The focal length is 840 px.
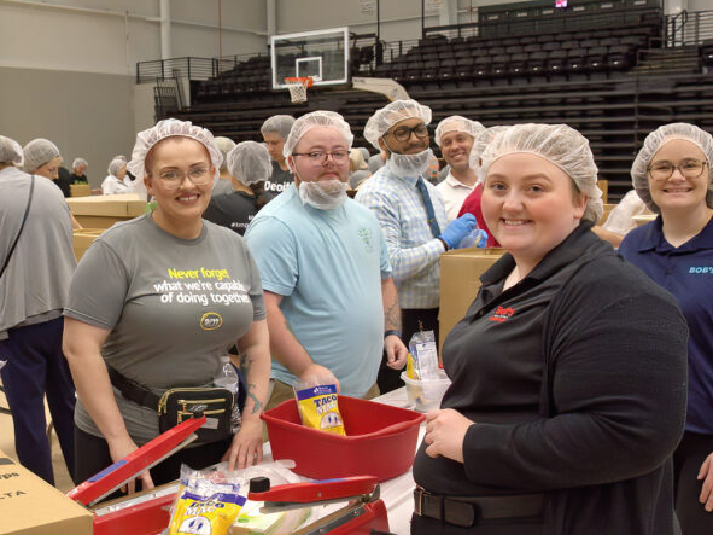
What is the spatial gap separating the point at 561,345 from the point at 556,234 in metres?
0.22

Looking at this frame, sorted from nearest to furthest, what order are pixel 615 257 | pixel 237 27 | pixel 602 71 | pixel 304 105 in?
1. pixel 615 257
2. pixel 602 71
3. pixel 304 105
4. pixel 237 27

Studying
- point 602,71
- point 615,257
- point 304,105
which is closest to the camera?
point 615,257

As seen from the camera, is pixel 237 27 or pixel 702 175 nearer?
pixel 702 175

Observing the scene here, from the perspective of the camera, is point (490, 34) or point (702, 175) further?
point (490, 34)

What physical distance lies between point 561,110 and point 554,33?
6.90 feet

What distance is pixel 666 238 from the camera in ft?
6.91

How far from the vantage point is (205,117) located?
54.2 feet

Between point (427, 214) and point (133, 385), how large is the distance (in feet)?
5.43

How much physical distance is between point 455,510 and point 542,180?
0.56m

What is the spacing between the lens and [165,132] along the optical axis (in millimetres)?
1989

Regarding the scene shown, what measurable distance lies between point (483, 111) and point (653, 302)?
12613mm

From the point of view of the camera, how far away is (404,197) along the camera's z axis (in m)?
3.21

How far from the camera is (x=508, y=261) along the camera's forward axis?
4.99ft

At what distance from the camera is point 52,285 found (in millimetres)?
3419

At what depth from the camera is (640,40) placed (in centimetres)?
1358

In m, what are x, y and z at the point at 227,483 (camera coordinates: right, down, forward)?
(-0.24, 0.41, 1.54)

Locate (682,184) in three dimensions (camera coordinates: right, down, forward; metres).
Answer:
(0.76, -0.19, 2.03)

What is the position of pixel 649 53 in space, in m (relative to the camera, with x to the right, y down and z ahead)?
(4.55, -3.31, 13.60)

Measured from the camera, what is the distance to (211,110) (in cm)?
1652

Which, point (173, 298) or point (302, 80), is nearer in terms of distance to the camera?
point (173, 298)

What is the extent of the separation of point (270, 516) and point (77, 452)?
2.45 feet

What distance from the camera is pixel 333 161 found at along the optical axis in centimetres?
250
